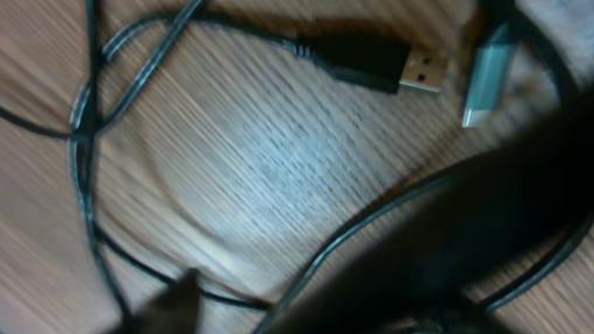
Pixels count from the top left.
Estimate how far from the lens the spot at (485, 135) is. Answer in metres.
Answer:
I'd say 0.121 metres.
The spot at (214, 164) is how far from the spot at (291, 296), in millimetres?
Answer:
I'd say 77 millimetres.
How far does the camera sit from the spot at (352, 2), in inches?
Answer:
The spot at (352, 2) sits about 4.6 inches away.
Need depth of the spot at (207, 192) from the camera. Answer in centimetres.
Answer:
It's about 17.5 centimetres away.
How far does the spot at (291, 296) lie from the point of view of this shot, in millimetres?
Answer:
190 millimetres.
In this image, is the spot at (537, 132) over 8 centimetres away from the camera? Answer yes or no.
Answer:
Yes.
